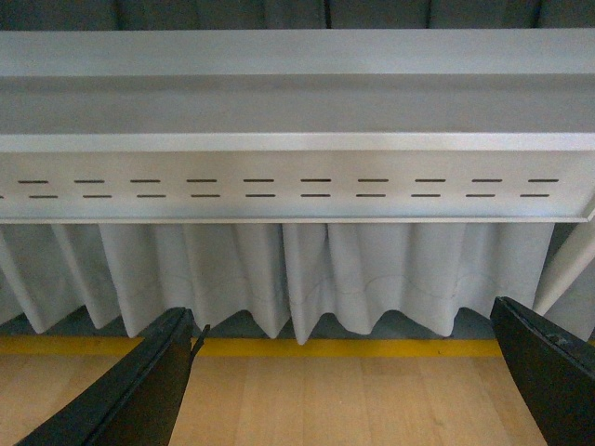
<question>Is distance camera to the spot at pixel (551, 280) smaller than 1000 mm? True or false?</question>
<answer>true</answer>
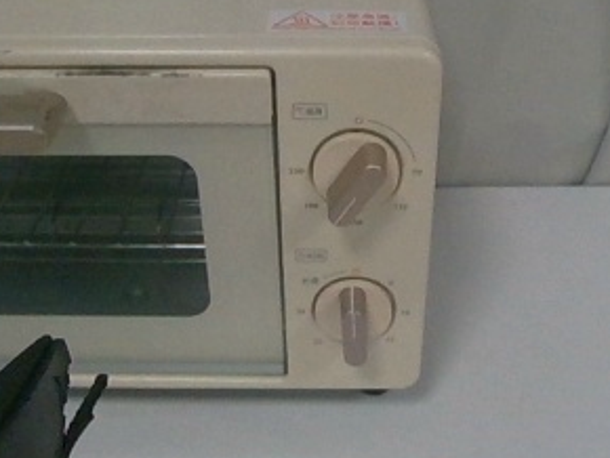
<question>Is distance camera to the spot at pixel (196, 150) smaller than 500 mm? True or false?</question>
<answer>true</answer>
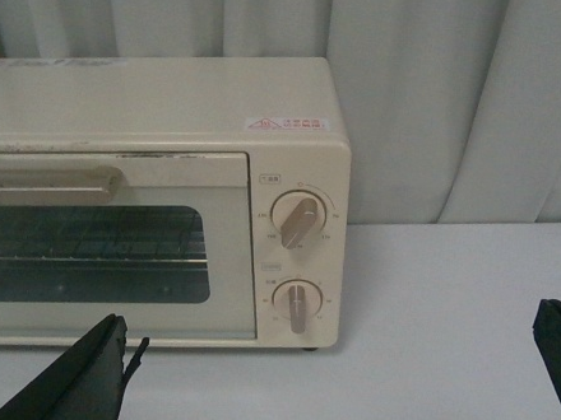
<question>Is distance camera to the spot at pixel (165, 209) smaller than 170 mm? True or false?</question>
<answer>false</answer>
